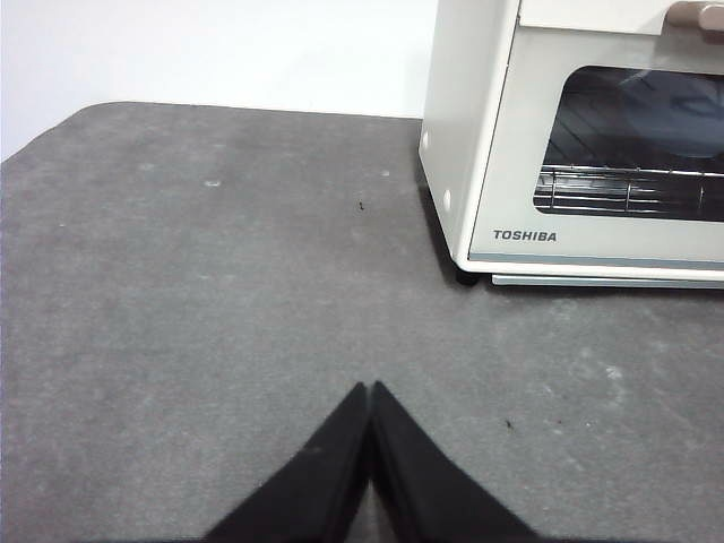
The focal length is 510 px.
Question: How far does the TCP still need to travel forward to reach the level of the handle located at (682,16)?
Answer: Roughly 167 millimetres

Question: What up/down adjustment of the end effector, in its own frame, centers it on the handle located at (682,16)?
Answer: Up by 100 millimetres

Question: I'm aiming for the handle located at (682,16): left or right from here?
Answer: Right

